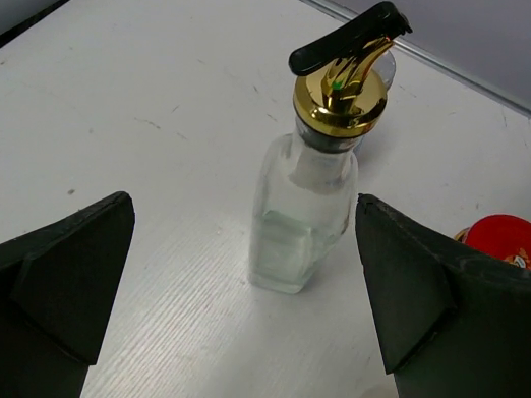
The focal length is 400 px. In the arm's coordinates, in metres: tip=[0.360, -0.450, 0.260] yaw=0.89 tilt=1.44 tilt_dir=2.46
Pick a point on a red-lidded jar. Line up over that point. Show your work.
Red-lidded jar: pixel (507, 237)
Spot straight below the gripper: (235, 318)
Gap right in the image ≈ 0.176 m
Gap up in the image ≈ 0.029 m
Image right, in the arm's axes = (cos(yaw), sin(yaw)) = (cos(0.89), sin(0.89)) = (0.629, 0.777)
Image up, in the arm's axes = (-sin(yaw), cos(yaw)) = (-0.777, 0.629)
Move = gap right × image right + gap up × image up = 0.176 × (0.629, 0.777) + 0.029 × (-0.777, 0.629) = (0.088, 0.155) m
Target = tip + move = (0.360, -0.450) + (0.088, 0.155) = (0.448, -0.295) m
Length of the move = √(0.088² + 0.155²) = 0.178 m
Lined up already (within 0.02 m)? 0.178 ≥ 0.02, so no
